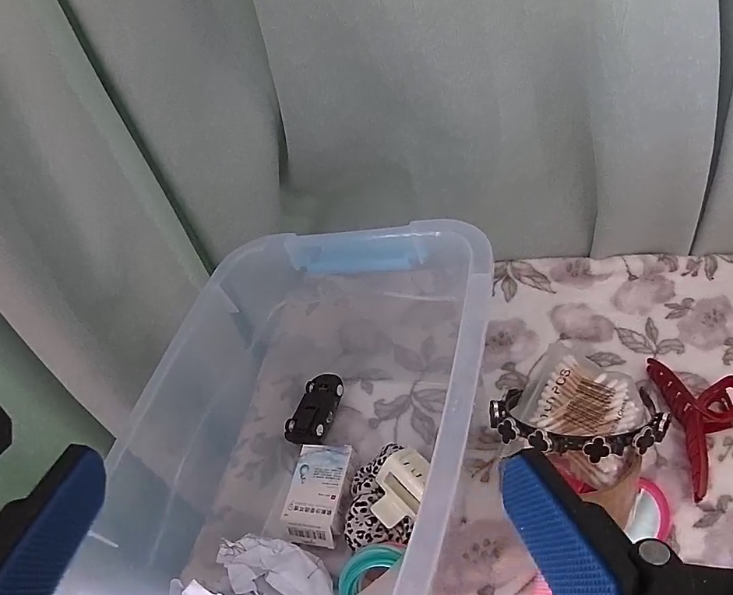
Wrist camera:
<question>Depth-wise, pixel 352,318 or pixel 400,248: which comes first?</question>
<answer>I'd say pixel 400,248.</answer>
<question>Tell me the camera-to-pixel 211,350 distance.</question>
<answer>Looks like 0.343 m.</answer>
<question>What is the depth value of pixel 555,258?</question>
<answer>0.454 m, roughly.</answer>
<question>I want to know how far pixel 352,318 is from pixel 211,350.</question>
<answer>0.120 m or so.</answer>
